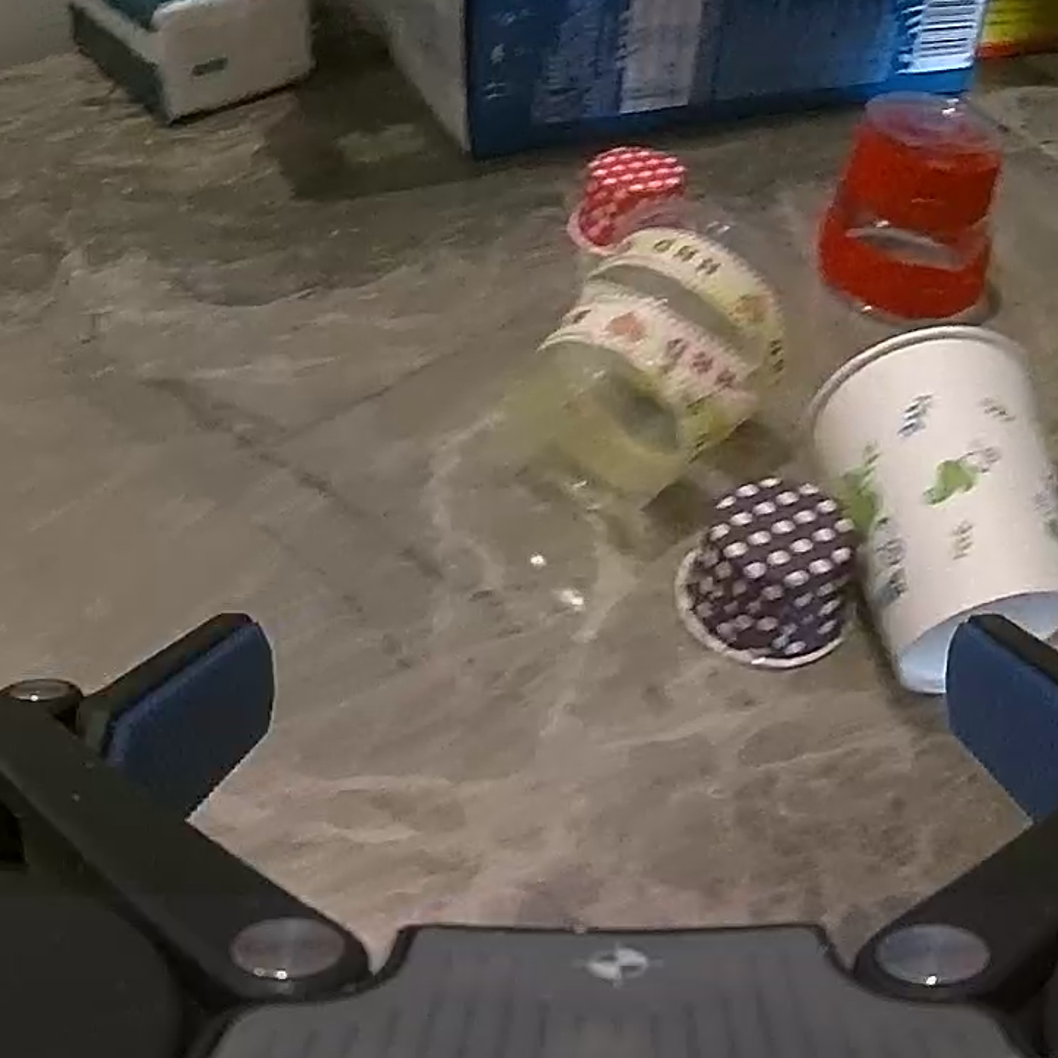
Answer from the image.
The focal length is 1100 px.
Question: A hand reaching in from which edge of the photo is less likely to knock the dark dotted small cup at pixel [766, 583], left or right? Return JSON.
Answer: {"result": "left"}

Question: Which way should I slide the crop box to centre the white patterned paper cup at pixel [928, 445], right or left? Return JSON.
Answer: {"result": "right"}

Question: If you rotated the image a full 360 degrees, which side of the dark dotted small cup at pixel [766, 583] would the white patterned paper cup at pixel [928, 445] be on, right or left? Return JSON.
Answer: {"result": "right"}

